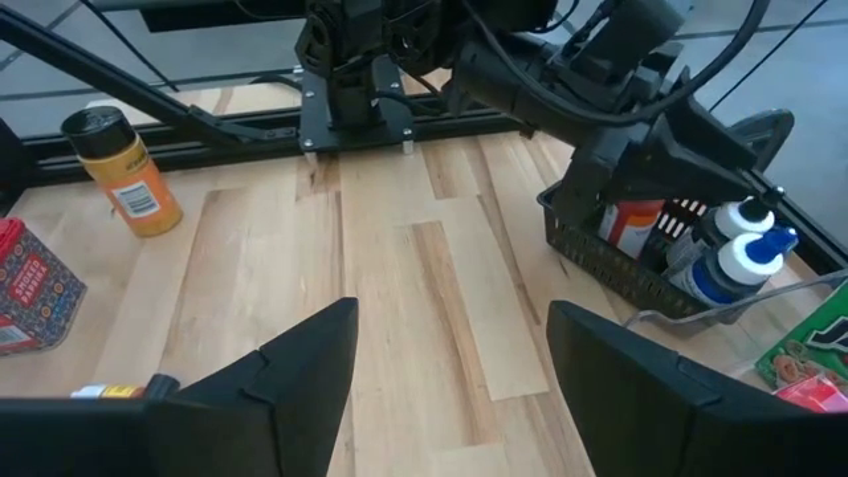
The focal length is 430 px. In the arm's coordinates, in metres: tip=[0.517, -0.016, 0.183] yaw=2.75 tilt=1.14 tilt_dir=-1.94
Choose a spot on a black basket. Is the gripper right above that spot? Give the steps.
Black basket: pixel (631, 277)
Spot straight below the gripper: below the picture
Gap right in the picture: about 0.136 m
Gap up in the picture: about 0.139 m
Picture right, in the arm's axes = (cos(yaw), sin(yaw)) = (cos(2.75), sin(2.75)) = (-0.924, 0.382)
Picture up, in the arm's axes = (-sin(yaw), cos(yaw)) = (-0.382, -0.924)
Move = gap right * picture right + gap up * picture up = 0.136 * (-0.924, 0.382) + 0.139 * (-0.382, -0.924) = (-0.179, -0.076) m
Target = tip + move = (0.517, -0.016) + (-0.179, -0.076) = (0.338, -0.092) m
Distance to move = sqrt((-0.179)^2 + (-0.076)^2) = 0.194 m
Lined up (within 0.02 m)? 0.194 >= 0.02, so no
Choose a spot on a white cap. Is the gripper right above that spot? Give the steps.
White cap: pixel (749, 272)
Spot straight below the gripper: below the picture
Gap right in the picture: about 0.183 m
Gap up in the picture: about 0.105 m
Picture right, in the arm's axes = (cos(yaw), sin(yaw)) = (cos(2.75), sin(2.75)) = (-0.924, 0.382)
Picture up, in the arm's axes = (-sin(yaw), cos(yaw)) = (-0.382, -0.924)
Move = gap right * picture right + gap up * picture up = 0.183 * (-0.924, 0.382) + 0.105 * (-0.382, -0.924) = (-0.209, -0.027) m
Target = tip + move = (0.517, -0.016) + (-0.209, -0.027) = (0.308, -0.043) m
Distance to move = sqrt((-0.209)^2 + (-0.027)^2) = 0.211 m
Lined up (within 0.02 m)? 0.211 >= 0.02, so no
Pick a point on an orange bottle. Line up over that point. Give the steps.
Orange bottle: pixel (98, 131)
Spot straight below the gripper: below the picture
Gap right in the picture: about -0.265 m
Gap up in the picture: about 0.227 m
Picture right, in the arm's axes = (cos(yaw), sin(yaw)) = (cos(2.75), sin(2.75)) = (-0.924, 0.382)
Picture up, in the arm's axes = (-sin(yaw), cos(yaw)) = (-0.382, -0.924)
Move = gap right * picture right + gap up * picture up = -0.265 * (-0.924, 0.382) + 0.227 * (-0.382, -0.924) = (0.158, -0.311) m
Target = tip + move = (0.517, -0.016) + (0.158, -0.311) = (0.675, -0.327) m
Distance to move = sqrt(0.158^2 + (-0.311)^2) = 0.349 m
Lined up already (within 0.02 m)? 0.349 >= 0.02, so no
